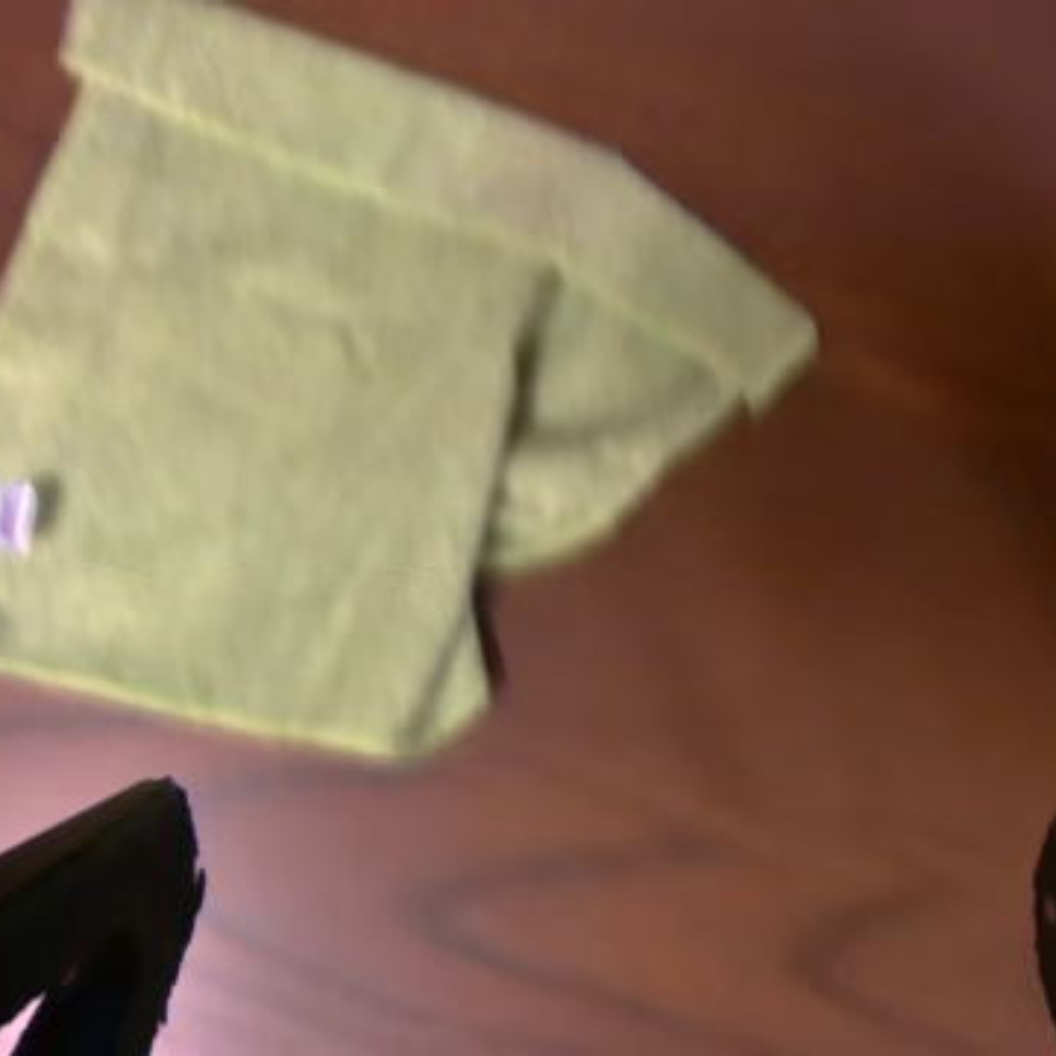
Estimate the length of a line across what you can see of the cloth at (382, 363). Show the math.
Actual size ~ 24.5 cm
Edges: (261, 735), (471, 94)
Size in pixels = sqrt((471 - 261)**2 + (735 - 94)**2) = 675 px
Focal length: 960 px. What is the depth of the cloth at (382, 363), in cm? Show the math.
Depth = focal length * actual size / size in pixels = 960 * 24.5 / 675 = 34.8 cm
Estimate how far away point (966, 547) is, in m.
0.376
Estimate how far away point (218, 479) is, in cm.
33.6
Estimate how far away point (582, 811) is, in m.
0.339
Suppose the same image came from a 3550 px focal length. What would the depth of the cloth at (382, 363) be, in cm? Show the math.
Depth = focal length * actual size / size in pixels = 3550 * 24.5 / 675 = 128.9 cm
